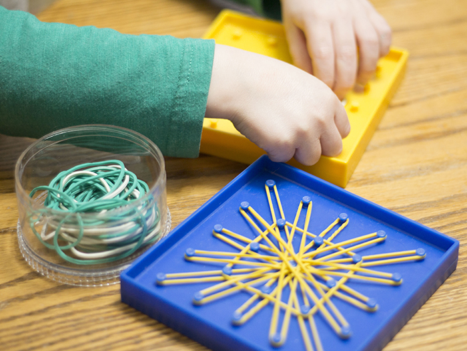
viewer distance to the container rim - 0.51 m
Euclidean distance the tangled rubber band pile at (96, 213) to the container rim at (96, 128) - 0.08 m
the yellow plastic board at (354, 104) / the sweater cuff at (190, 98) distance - 0.15 m
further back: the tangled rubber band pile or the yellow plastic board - The yellow plastic board
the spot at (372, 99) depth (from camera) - 0.59 m
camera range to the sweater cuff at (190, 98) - 0.51 m
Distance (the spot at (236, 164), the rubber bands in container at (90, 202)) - 0.13 m
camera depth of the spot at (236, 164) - 0.56 m
